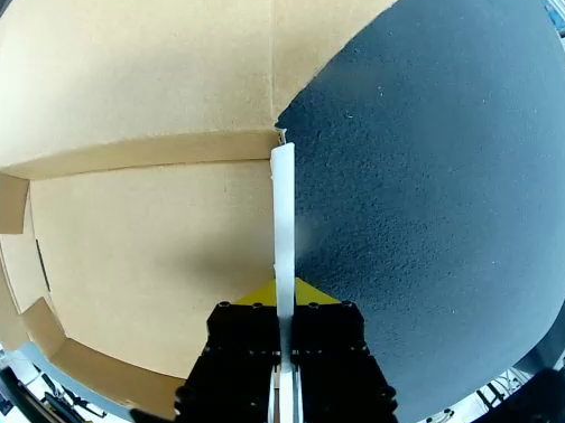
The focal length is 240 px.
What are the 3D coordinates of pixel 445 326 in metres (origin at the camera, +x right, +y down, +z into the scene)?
(0.107, 0.079, 0.116)

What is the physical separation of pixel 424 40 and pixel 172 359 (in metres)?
0.238

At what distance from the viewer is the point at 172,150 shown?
3.67 inches

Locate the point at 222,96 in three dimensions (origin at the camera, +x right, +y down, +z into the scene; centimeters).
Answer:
(-2.6, -4.9, 9.1)

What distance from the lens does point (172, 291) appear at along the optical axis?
0.104m

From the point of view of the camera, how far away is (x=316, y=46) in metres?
0.091

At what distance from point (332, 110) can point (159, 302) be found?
0.127 meters

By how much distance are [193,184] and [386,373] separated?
165 mm

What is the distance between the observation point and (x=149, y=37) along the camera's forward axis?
0.081 metres

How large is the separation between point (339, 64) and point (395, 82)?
0.029 metres

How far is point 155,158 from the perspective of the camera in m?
0.093

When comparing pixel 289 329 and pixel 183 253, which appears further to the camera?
pixel 183 253

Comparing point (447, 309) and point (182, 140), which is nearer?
point (182, 140)

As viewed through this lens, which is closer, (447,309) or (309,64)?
(309,64)

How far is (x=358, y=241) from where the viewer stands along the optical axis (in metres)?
0.105

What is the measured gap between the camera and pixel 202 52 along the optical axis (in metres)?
0.084

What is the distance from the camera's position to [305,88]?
0.095 metres

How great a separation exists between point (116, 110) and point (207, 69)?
52 mm

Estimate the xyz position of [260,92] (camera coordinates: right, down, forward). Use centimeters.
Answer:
(-1.0, -5.1, 9.1)

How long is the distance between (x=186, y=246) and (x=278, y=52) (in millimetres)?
100

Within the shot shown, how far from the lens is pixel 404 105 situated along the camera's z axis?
0.311 feet
